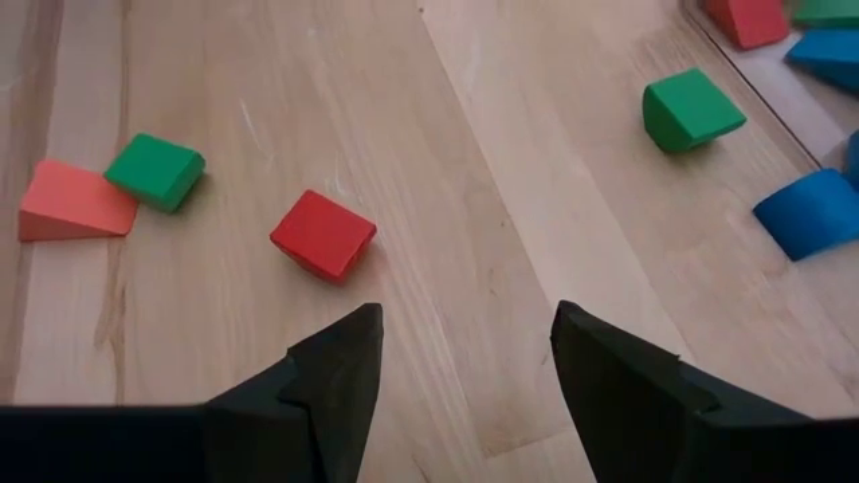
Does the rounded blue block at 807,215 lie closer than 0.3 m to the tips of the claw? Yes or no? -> yes
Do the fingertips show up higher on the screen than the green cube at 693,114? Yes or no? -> no
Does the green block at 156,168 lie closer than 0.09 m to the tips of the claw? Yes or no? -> no
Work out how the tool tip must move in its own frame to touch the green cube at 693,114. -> right: 0.113 m, up: 0.041 m and forward: 0.119 m
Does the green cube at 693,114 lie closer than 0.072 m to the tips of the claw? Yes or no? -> no
